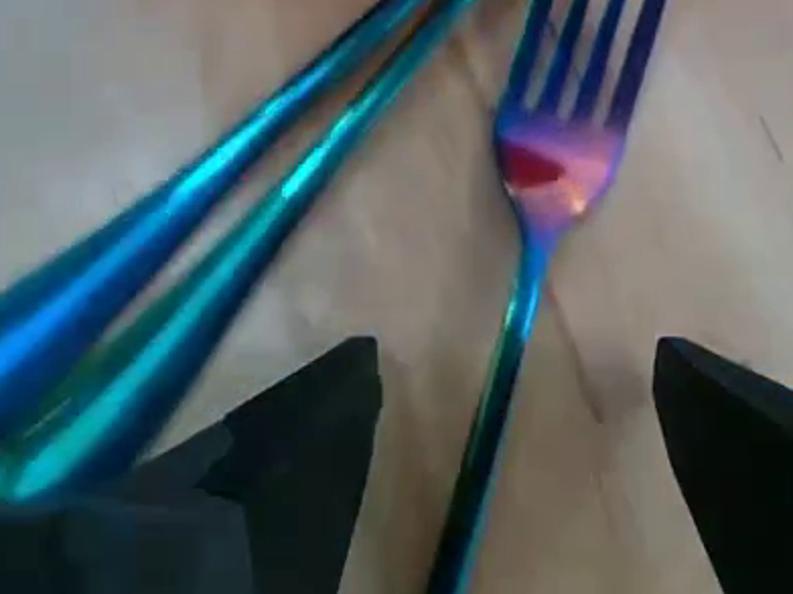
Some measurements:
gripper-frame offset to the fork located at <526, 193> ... 0.000 m to the right; 0.027 m up; 0.010 m forward
